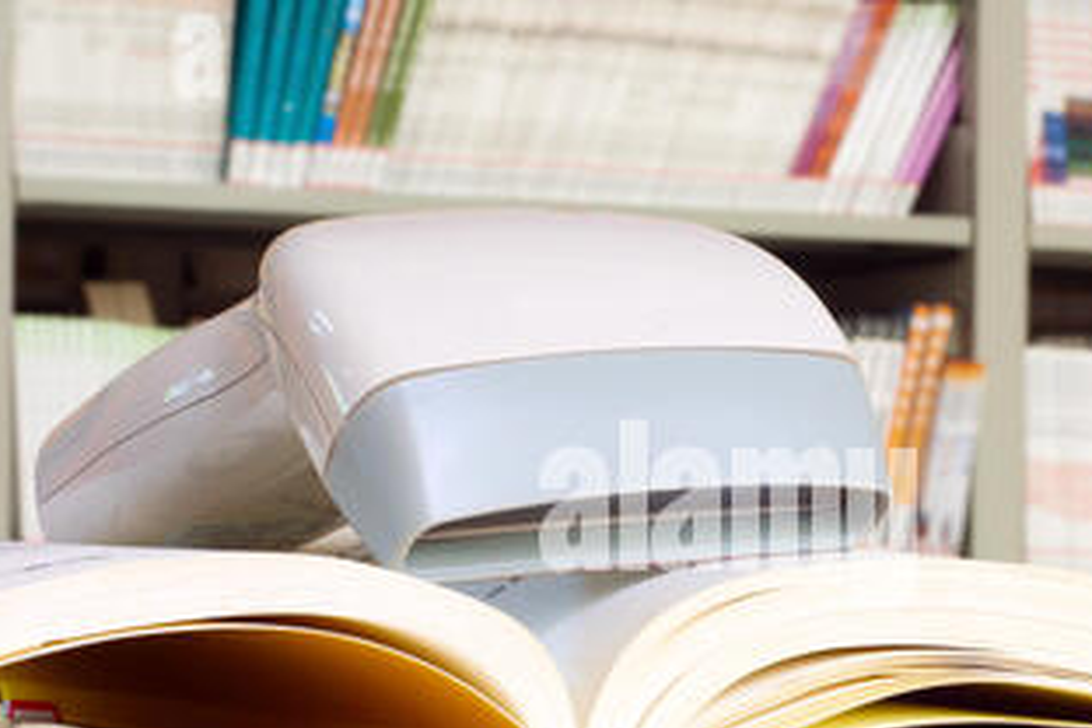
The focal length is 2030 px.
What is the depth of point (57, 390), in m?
1.706
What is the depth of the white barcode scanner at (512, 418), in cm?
71.2
